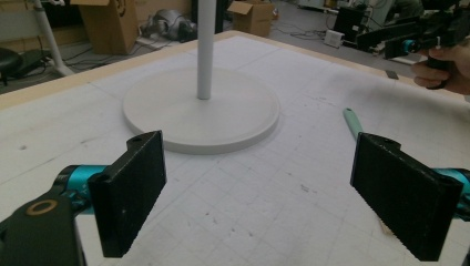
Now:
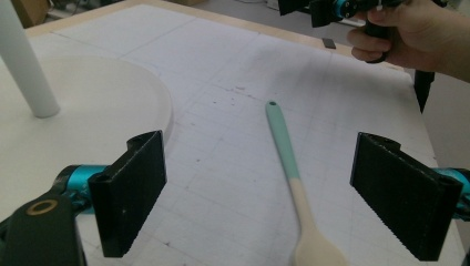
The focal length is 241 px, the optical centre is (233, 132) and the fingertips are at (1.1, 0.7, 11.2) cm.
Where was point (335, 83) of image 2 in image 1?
[399, 102]
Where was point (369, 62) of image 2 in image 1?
[429, 88]
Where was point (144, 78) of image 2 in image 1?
[257, 84]
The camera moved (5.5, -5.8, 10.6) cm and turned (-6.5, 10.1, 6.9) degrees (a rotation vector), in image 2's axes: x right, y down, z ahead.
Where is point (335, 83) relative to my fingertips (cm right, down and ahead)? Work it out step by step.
Same point in image 1: (399, 102)
Lens distortion: small
Without the rotation = (399, 102) rotated by (6.5, -10.1, -6.9) degrees = (340, 62)
Shift in y = 62 - 83 = -21 px
Pixels from centre = 62 - 132 = -70 px
Depth = (focal length × move down - pixels from centre × move ahead) / shift = (241 × (-5.8) - (-70) × 10.6) / (-21) = (-1397.8 - (-742)) / (-21) = -655.8 / (-21) = 31.2 cm
Right of the camera = (x - centre x) × depth / focal length = (335 - 233) × 31.2 / 241 = 13.2 cm
Down from the camera = (y - centre y) × depth / focal length = (83 - 132) × 31.2 / 241 = -6.3 cm
Offset = (right, down, depth) - fingertips = (13.2, -6.3, 31.2) - (1.1, 0.7, 11.2) = (12.1, -7.0, 20.0) cm
If I closed now, would that point be between the fingertips? no
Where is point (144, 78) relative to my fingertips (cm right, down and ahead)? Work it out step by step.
Same point in image 1: (257, 84)
Lens distortion: small
Without the rotation = (257, 84) rotated by (6.5, -10.1, -6.9) degrees = (207, 55)
Shift in x = 207 - 144 = 63 px
Pixels from centre = 207 - 233 = -26 px
Depth = (focal length × move right - pixels from centre × move ahead) / shift = (241 × 5.5 - (-26) × 10.6) / 63 = (1325.5 - (-275.6)) / 63 = 1601.1 / 63 = 25.4 cm
Right of the camera = (x - centre x) × depth / focal length = (144 - 233) × 25.4 / 241 = -9.4 cm
Down from the camera = (y - centre y) × depth / focal length = (78 - 132) × 25.4 / 241 = -5.7 cm
Offset = (right, down, depth) - fingertips = (-9.4, -5.7, 25.4) - (1.1, 0.7, 11.2) = (-10.5, -6.4, 14.2) cm
If I closed now, would that point be between the fingertips? no
